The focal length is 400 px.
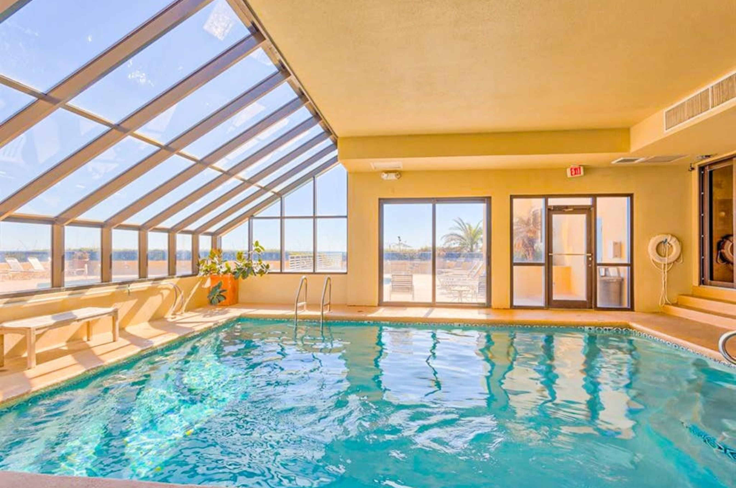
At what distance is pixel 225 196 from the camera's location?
304 inches

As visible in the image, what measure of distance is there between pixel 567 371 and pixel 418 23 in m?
4.00

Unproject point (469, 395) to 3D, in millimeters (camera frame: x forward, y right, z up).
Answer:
(3916, 987, -1478)

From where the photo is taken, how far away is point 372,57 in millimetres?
4113

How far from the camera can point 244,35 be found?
407 cm

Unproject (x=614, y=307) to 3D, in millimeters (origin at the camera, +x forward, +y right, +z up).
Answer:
(7734, 4751, -1228)

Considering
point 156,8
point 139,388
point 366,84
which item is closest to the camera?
point 156,8

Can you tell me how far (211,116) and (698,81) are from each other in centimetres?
582

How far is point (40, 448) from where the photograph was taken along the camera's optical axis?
2.85m

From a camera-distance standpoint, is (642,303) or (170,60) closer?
(170,60)

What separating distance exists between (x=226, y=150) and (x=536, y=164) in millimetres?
5421

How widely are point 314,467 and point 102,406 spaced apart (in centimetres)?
217

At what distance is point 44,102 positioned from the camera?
3479 millimetres

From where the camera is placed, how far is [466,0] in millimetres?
3145

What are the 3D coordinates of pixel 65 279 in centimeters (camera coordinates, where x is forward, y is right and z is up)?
(540, -406, -48)

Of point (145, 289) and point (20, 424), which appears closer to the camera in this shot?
point (20, 424)

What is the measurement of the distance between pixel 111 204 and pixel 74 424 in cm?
349

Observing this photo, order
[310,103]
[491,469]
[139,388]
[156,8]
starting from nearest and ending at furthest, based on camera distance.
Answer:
[491,469] → [156,8] → [139,388] → [310,103]

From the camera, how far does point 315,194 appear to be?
9.02 metres

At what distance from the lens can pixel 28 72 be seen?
10.5 feet

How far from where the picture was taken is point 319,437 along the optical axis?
3.14 meters

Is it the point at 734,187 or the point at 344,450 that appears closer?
the point at 344,450

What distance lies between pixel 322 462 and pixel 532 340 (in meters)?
4.19
